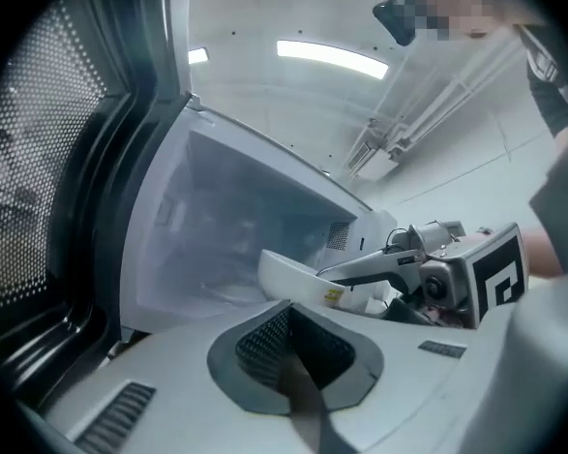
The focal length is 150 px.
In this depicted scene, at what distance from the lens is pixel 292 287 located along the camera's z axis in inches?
4.31

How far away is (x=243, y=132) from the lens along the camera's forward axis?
0.458ft

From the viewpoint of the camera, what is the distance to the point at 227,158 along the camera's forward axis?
0.16m

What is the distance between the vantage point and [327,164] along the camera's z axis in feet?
12.11

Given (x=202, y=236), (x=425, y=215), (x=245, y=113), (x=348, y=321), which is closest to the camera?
(x=348, y=321)

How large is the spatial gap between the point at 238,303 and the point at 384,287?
0.855 feet

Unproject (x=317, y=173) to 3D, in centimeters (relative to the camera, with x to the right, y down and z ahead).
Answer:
(4.6, -7.4, 19.1)

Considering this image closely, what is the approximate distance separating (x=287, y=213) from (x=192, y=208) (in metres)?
0.25

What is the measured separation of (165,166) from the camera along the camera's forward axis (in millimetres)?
109

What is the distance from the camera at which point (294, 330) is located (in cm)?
9.3

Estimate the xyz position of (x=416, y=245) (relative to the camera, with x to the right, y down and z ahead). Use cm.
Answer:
(13.2, 1.9, 11.3)

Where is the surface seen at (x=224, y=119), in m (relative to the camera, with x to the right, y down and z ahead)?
(-0.064, -0.113, 0.128)

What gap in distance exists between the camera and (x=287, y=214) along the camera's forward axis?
0.41 metres

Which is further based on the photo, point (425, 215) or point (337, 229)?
point (425, 215)

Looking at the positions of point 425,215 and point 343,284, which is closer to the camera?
point 343,284

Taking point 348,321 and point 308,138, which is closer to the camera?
point 348,321

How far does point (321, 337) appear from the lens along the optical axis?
6.8 cm

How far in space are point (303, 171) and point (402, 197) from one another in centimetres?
292.1

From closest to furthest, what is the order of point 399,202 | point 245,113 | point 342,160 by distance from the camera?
point 399,202 → point 245,113 → point 342,160

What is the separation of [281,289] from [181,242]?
317mm

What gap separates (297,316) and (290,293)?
2.2 cm

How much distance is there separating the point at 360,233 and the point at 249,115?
144.88 inches

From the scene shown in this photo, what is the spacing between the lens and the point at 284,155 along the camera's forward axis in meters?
0.17
